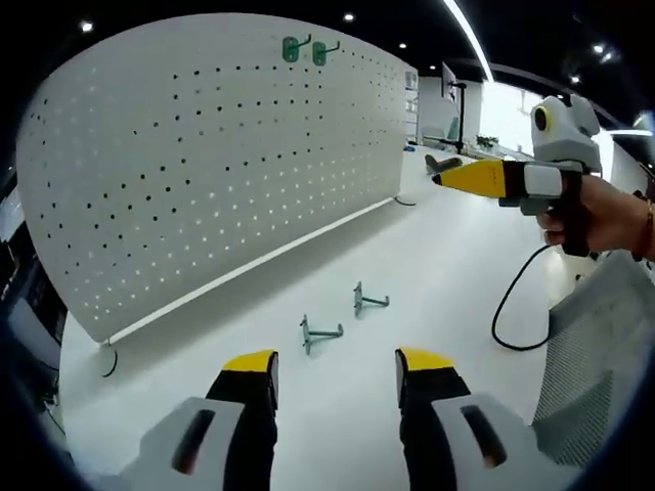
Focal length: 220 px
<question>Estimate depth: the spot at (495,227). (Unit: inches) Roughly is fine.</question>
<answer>17</answer>
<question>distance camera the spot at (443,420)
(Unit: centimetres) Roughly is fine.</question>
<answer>4</answer>
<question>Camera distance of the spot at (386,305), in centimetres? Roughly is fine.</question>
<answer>25</answer>
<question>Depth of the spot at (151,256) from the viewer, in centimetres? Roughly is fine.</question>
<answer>19</answer>
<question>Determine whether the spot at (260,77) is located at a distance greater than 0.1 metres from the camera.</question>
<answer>Yes</answer>
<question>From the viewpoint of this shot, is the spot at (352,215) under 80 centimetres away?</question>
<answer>Yes</answer>
